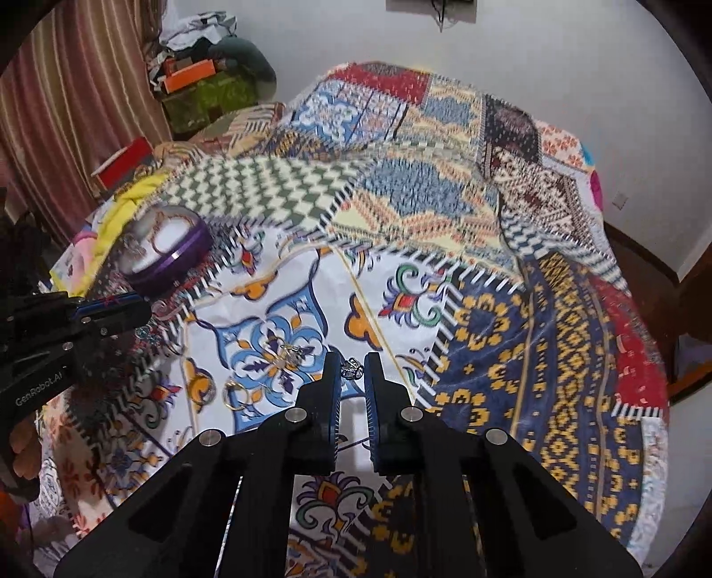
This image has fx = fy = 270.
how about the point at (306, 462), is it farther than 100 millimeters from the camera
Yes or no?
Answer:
No
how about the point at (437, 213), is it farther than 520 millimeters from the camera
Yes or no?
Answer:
No
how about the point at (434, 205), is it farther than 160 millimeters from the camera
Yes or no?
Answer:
Yes
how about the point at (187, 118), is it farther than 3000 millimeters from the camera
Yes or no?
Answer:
No
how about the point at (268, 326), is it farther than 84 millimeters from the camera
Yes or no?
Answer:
Yes
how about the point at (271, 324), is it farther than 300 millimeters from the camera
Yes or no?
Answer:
No
